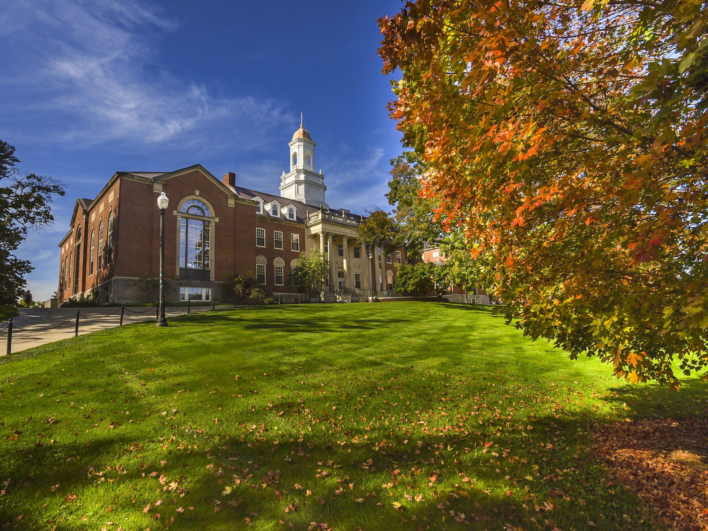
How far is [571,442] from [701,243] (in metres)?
3.75

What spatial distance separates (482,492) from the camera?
4.60m

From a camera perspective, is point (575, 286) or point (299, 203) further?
point (299, 203)

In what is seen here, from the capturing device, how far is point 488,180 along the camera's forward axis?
5087 mm

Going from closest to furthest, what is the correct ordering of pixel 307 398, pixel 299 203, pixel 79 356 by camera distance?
pixel 307 398, pixel 79 356, pixel 299 203

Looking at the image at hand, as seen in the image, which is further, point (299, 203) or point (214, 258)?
point (299, 203)

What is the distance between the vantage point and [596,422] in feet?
22.1

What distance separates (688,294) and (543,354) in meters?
10.5

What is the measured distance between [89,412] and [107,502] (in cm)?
274

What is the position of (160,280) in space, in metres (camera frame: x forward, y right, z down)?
(16.02, -8.30, 0.66)

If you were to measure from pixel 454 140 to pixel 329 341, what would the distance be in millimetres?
9609

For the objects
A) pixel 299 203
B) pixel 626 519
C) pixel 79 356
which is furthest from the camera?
pixel 299 203

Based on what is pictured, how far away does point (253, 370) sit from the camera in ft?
29.9

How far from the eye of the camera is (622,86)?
15.5 feet

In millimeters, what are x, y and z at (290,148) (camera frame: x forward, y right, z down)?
(63182, -10799, -19930)

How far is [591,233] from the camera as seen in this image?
14.8ft

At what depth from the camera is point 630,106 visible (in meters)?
3.22

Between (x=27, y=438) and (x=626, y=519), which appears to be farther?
(x=27, y=438)

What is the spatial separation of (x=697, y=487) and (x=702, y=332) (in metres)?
2.90

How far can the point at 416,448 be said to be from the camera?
5.71 metres

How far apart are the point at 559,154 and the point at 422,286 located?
41.2 m

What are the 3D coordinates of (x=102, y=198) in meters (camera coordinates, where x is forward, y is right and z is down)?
(36.79, -24.82, -6.61)

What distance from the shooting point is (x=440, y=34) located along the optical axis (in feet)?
12.0
